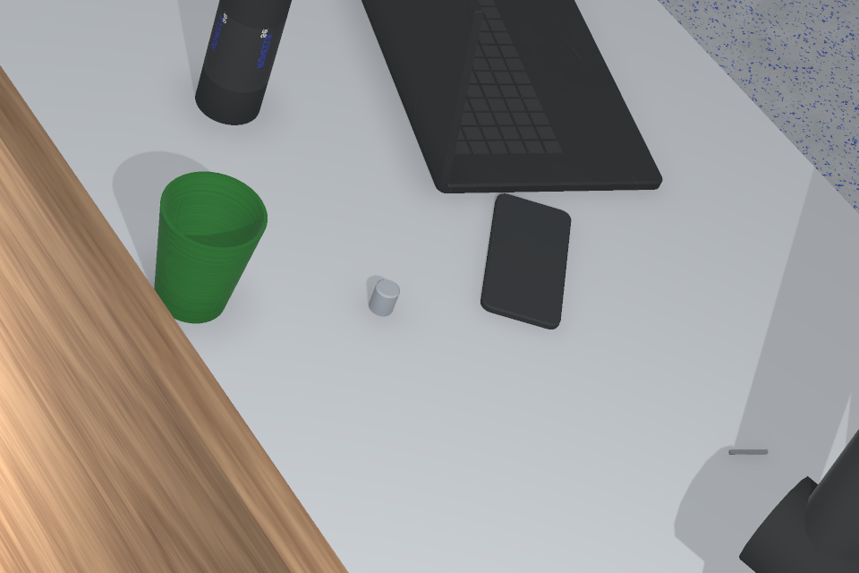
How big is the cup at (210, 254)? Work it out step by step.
Physical size ≈ 12.2 cm
Endpoints: (205, 322), (216, 173)
Size in pixels = √((216 - 205)² + (322 - 173)²) = 149 px
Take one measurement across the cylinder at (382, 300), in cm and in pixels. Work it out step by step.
Physical size ≈ 3.0 cm
Endpoints: (377, 314), (390, 280)
Size in pixels = √((390 - 377)² + (314 - 280)²) = 36 px
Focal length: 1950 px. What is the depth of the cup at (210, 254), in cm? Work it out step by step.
Distance = focal length × physical size / size in pixels = 1950 × 12.2 / 149 = 159.7 cm
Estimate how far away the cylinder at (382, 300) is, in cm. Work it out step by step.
Distance = focal length × physical size / size in pixels = 1950 × 3.0 / 36 = 162.5 cm
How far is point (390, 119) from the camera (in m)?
1.82
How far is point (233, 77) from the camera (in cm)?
171.5
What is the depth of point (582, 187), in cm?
182.2
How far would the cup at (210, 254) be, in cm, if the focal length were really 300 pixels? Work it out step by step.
Distance = focal length × physical size / size in pixels = 300 × 12.2 / 149 = 24.6 cm
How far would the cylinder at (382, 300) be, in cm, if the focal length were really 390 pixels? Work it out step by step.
Distance = focal length × physical size / size in pixels = 390 × 3.0 / 36 = 32.5 cm
